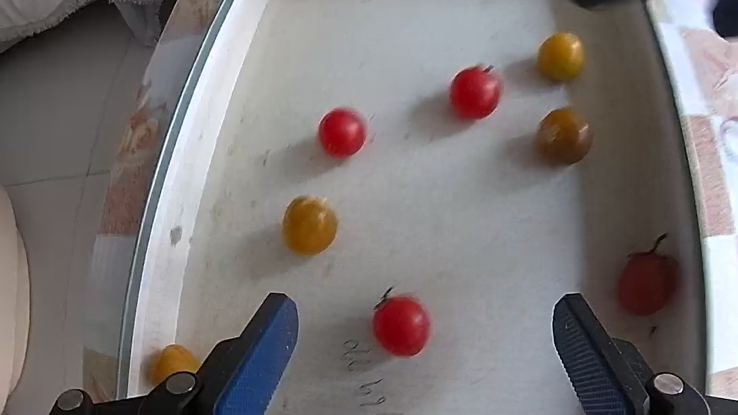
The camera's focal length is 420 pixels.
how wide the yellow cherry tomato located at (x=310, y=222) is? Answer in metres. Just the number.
0.021
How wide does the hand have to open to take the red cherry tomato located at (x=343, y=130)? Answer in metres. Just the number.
0.019
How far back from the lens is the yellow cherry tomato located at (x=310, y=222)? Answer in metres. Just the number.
0.147
